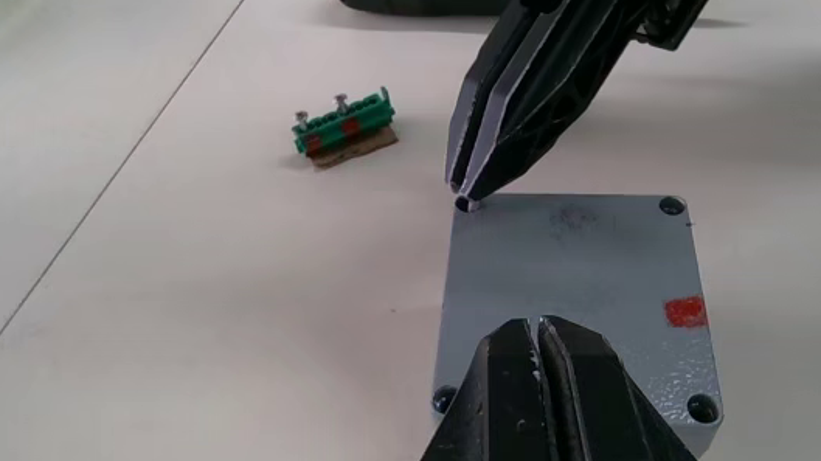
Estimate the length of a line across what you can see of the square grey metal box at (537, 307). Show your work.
Actual size ≈ 7.2 cm
Opposite edges: (444, 296), (708, 329)
Apparent size = √((708 − 444)² + (329 − 296)²) = 266 px
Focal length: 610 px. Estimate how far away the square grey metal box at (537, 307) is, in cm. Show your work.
Distance = focal length × actual size / apparent size = 610 × 7.2 / 266 = 16.5 cm
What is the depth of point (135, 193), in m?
0.293
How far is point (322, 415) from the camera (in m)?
0.219
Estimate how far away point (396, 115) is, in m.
0.310
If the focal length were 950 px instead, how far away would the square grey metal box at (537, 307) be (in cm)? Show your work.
Distance = focal length × actual size / apparent size = 950 × 7.2 / 266 = 25.7 cm
